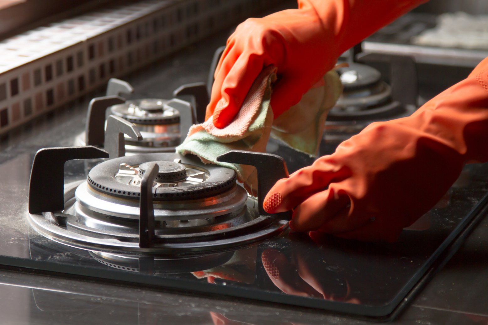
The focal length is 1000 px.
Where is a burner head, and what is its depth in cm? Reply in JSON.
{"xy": [147, 112], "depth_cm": 110.7}
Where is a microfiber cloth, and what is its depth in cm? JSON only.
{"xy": [262, 126], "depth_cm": 92.3}
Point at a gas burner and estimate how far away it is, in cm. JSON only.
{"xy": [151, 202], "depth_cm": 82.7}
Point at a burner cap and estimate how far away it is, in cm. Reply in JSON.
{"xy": [165, 189], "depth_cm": 85.9}
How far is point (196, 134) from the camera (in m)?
0.94
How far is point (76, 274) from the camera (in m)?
0.81
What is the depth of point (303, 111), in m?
1.05
